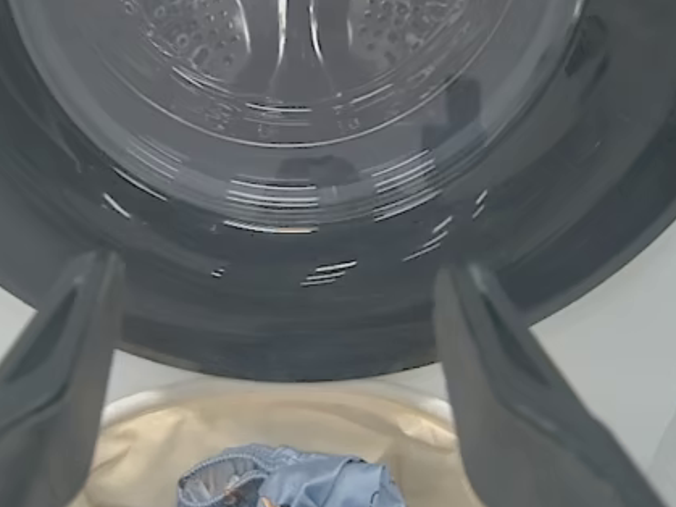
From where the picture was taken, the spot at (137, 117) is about 47.0 cm away.
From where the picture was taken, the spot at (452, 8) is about 43.6 cm away.
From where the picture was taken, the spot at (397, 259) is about 48.5 cm away.
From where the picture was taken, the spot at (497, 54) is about 44.5 cm away.
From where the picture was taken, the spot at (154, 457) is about 54.0 cm away.
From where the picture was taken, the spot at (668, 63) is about 40.8 cm away.
